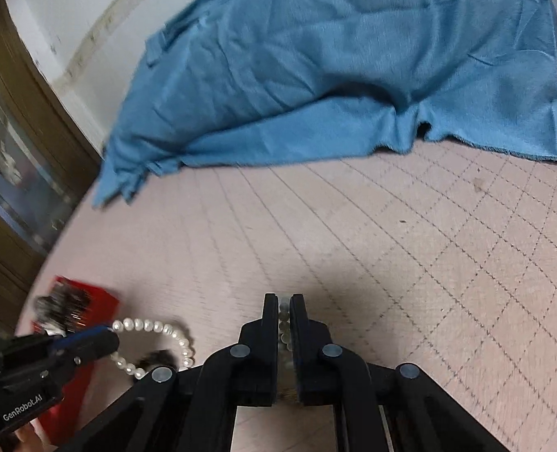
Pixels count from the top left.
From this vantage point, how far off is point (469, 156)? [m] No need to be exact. 0.21 m
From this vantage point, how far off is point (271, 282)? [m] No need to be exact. 0.21 m
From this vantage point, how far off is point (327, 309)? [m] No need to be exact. 0.17 m
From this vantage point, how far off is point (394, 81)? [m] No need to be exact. 0.25 m
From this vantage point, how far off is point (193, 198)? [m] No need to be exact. 0.36 m
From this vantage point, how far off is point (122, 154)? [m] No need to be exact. 0.51 m
